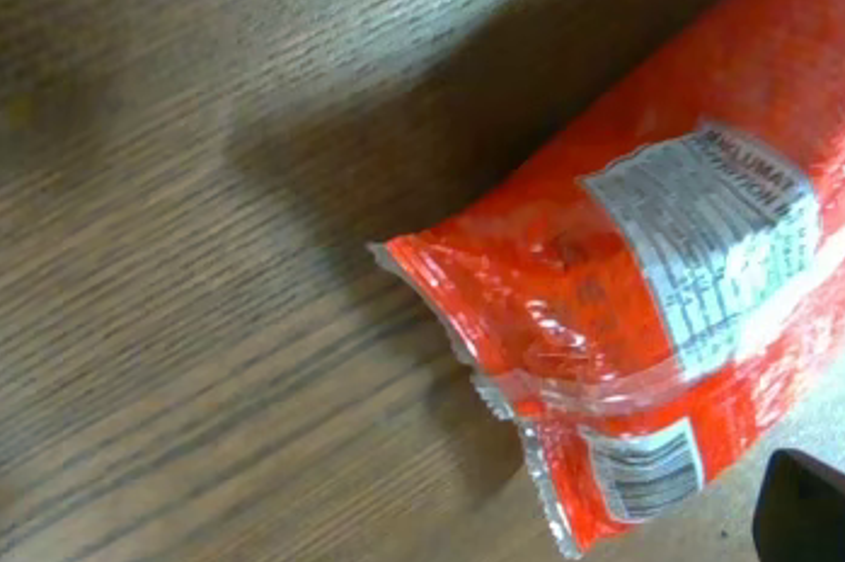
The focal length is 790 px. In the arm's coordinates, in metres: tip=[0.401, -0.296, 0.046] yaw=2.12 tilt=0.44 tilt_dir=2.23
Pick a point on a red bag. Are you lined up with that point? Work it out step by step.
Red bag: at (650, 287)
Spot straight below the gripper: (240, 299)
Error right in the image: about 0.054 m
Error up in the image: about 0.010 m
Image right, in the arm's axes = (cos(yaw), sin(yaw)) = (cos(2.12), sin(2.12)) = (-0.522, 0.853)
Image up, in the arm's axes = (-sin(yaw), cos(yaw)) = (-0.853, -0.522)
Move = error right * image right + error up * image up = 0.054 * (-0.522, 0.853) + 0.010 * (-0.853, -0.522) = (-0.037, 0.041) m
Target = tip + move = (0.401, -0.296) + (-0.037, 0.041) = (0.364, -0.255) m
Length of the move = sqrt((-0.037)^2 + 0.041^2) = 0.055 m
Lined up (within 0.02 m)? 0.055 >= 0.02, so no
